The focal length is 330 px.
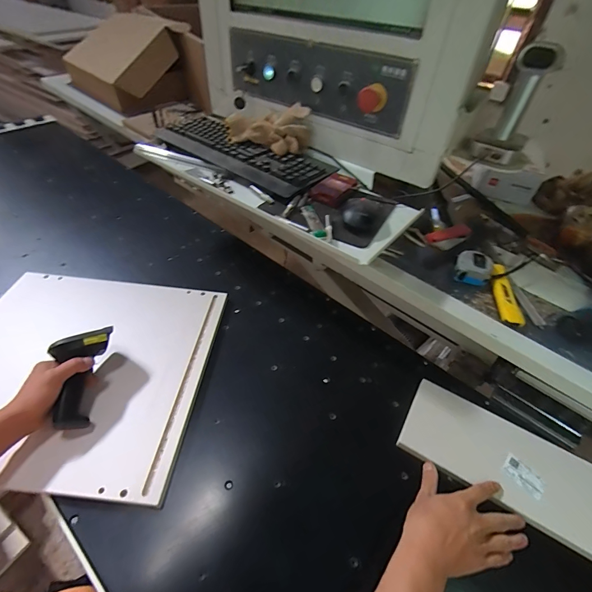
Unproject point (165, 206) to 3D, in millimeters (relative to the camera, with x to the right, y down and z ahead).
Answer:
(-410, -283, 1040)

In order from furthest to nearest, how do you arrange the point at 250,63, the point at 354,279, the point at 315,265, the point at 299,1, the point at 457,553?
1. the point at 315,265
2. the point at 354,279
3. the point at 250,63
4. the point at 299,1
5. the point at 457,553

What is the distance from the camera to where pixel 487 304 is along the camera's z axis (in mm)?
602

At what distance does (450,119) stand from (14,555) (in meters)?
1.611

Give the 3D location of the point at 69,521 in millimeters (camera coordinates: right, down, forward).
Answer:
(-315, 313, 460)

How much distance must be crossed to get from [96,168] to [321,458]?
4.161 ft

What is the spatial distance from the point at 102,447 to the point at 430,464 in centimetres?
51.0

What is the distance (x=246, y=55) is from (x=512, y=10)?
1.759 m

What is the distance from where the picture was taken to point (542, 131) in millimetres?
1843

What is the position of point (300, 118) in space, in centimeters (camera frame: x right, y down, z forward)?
(0.9, -38.3, 71.4)

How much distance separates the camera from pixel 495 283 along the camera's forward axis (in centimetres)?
61.4

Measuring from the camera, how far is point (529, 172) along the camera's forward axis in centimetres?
77.4

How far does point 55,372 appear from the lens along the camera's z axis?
50.2cm

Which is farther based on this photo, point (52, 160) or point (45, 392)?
point (52, 160)

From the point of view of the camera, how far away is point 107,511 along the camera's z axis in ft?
1.546

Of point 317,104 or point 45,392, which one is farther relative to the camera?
point 317,104

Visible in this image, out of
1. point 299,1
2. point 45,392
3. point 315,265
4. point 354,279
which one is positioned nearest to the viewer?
point 45,392

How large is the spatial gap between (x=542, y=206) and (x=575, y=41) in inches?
56.80

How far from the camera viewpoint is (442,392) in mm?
608

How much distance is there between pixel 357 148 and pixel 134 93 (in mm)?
955

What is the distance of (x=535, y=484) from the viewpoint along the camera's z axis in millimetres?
506

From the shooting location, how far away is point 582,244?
0.687m

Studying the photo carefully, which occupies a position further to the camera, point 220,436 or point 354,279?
point 354,279
